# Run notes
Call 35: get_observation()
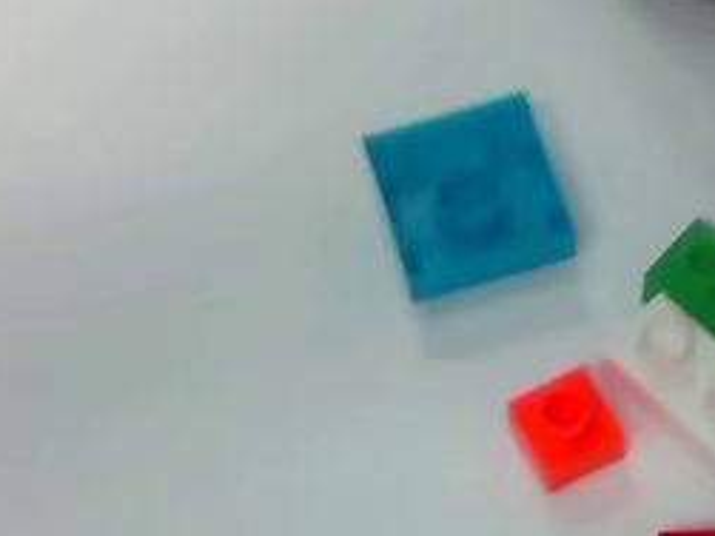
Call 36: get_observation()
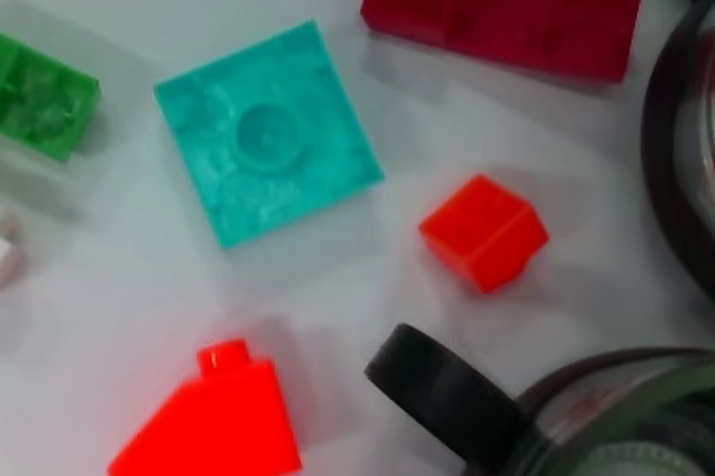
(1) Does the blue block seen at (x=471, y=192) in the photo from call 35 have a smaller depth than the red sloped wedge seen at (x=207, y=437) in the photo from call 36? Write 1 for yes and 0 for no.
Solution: 0
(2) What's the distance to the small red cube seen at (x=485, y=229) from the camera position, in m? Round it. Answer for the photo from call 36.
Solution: 0.19
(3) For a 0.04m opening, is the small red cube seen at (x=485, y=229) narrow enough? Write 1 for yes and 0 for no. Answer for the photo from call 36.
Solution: 1
